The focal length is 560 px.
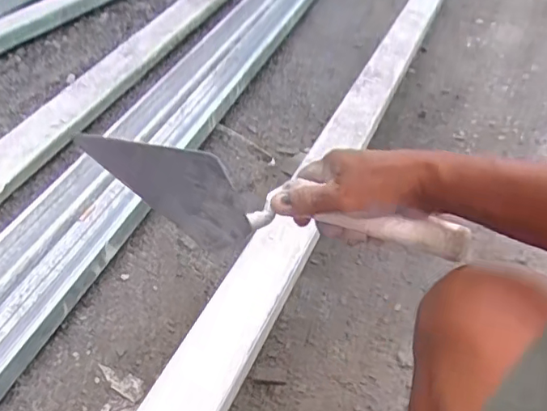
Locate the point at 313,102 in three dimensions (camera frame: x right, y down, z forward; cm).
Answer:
(10.9, -28.1, 151.2)

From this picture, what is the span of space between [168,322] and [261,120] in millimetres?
686

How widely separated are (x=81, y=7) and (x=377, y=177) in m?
1.424

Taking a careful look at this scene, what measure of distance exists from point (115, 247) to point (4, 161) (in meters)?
0.282

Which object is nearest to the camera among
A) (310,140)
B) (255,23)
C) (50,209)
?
(50,209)

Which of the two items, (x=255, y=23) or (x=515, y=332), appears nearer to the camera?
(x=515, y=332)

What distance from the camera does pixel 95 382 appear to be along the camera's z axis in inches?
32.53

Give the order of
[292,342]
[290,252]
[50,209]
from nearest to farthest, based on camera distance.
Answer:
[290,252]
[292,342]
[50,209]

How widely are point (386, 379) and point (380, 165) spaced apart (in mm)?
520

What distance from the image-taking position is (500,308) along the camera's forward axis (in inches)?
16.23

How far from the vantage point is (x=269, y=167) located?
1279mm

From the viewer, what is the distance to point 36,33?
1511 millimetres

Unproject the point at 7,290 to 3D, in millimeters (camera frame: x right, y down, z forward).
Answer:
(-399, 128, 835)

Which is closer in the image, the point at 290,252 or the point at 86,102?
the point at 290,252

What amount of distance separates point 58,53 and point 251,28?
505 millimetres

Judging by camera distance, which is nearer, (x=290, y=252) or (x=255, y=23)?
(x=290, y=252)

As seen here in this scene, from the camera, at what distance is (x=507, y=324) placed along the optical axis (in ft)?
1.351

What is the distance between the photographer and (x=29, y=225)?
0.968 meters

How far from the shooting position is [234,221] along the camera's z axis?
479 millimetres

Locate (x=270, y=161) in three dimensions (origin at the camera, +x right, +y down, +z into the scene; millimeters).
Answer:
(-7, -102, 1284)

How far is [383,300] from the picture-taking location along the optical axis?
98.1 centimetres

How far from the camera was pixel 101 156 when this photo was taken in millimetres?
509

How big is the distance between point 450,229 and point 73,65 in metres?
1.192
